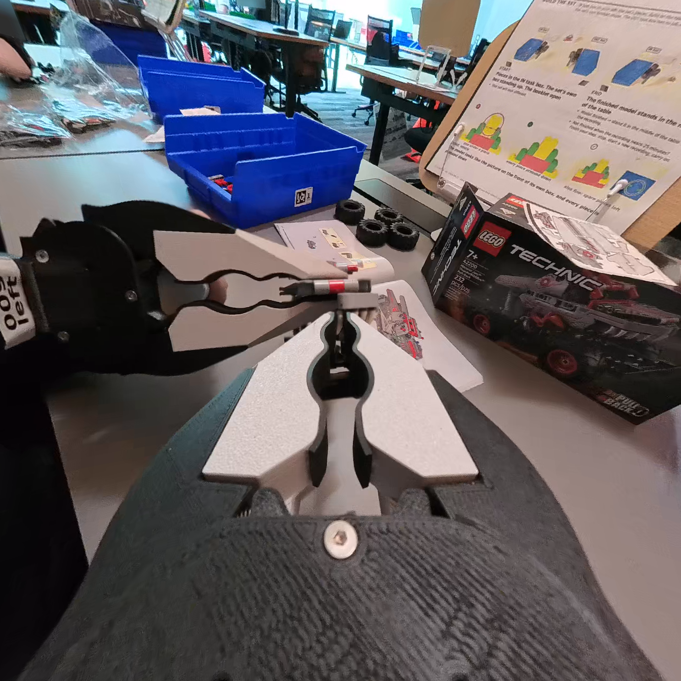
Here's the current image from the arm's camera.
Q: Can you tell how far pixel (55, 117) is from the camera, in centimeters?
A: 62.3 centimeters
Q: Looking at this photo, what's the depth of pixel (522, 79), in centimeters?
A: 39.3 centimeters
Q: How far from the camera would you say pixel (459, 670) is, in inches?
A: 1.5 inches
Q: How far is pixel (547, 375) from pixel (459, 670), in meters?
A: 0.400 meters
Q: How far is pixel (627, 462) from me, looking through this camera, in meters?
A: 0.290 meters
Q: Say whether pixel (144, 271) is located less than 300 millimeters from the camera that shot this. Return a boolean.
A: true
